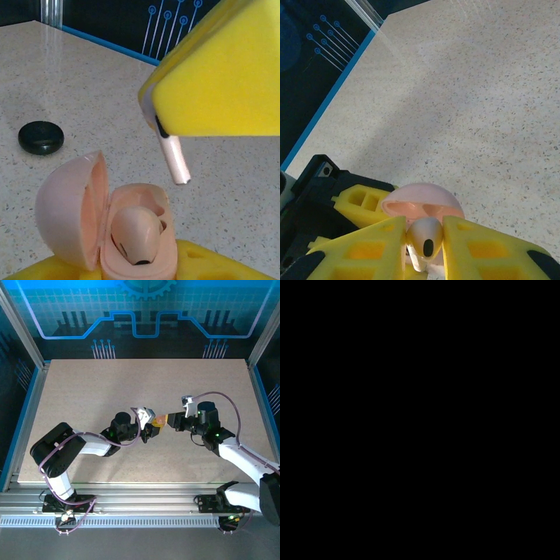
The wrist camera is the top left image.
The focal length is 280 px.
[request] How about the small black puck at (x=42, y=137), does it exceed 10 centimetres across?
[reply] No.
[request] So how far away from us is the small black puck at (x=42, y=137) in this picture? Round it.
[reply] Approx. 30 centimetres.
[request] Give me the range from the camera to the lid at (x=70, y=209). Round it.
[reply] Approx. 6 centimetres.
